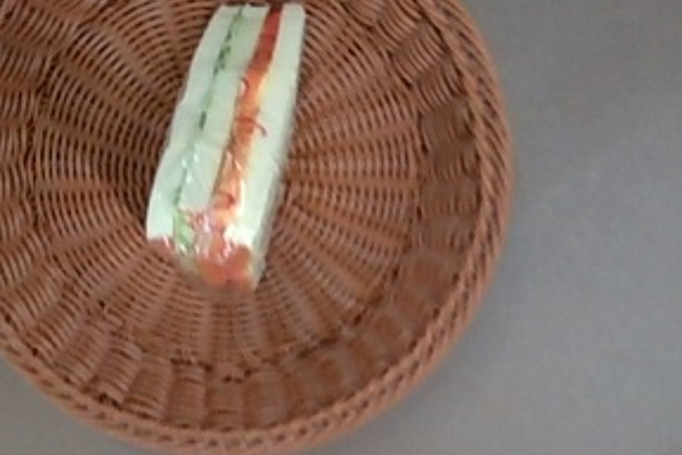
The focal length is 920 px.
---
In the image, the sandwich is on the left.
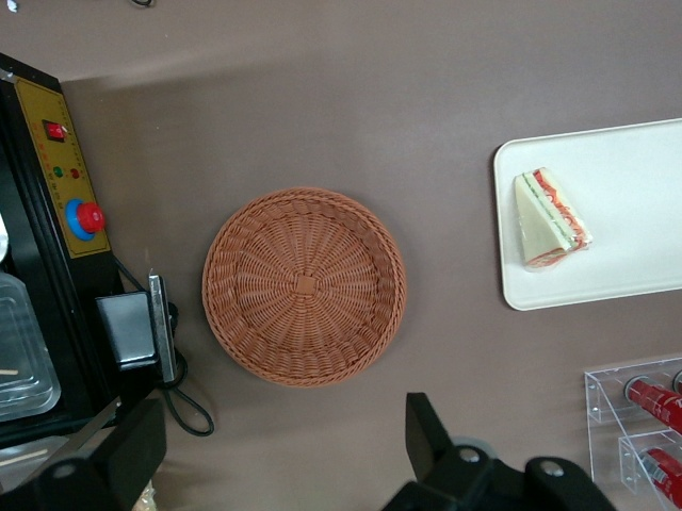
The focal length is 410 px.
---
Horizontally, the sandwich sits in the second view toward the right.
